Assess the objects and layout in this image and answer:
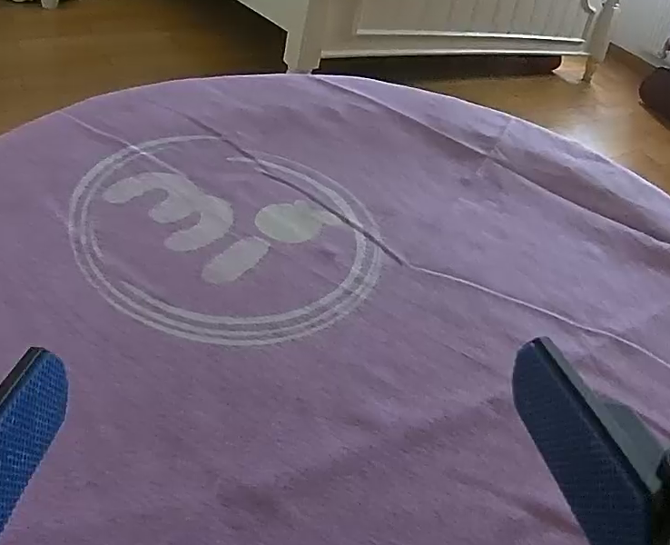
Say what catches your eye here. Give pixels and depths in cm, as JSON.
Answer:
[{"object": "purple tablecloth", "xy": [303, 497], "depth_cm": 18.0}, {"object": "white circular logo", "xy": [225, 237], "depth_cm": 27.1}]

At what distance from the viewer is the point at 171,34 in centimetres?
198.0

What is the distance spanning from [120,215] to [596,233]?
0.950 feet

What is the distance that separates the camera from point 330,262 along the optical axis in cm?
27.3

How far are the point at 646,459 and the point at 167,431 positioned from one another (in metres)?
0.158

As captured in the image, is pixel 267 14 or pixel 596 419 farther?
pixel 267 14

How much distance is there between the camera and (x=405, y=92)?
0.428 m

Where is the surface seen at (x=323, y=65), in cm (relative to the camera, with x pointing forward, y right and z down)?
(185.4, -3.4, -71.3)

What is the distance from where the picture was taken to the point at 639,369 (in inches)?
10.02

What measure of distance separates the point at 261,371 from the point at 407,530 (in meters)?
0.083

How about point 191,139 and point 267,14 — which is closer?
point 191,139

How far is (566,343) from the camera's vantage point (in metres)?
0.261

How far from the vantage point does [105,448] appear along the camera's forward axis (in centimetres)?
17.6

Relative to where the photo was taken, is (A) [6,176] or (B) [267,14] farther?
(B) [267,14]

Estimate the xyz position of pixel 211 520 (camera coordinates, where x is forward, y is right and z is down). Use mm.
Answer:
(167, -38, 82)

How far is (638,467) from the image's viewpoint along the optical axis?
0.233 feet

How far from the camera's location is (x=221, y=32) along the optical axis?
205.5 centimetres

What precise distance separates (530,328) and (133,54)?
1.900 meters
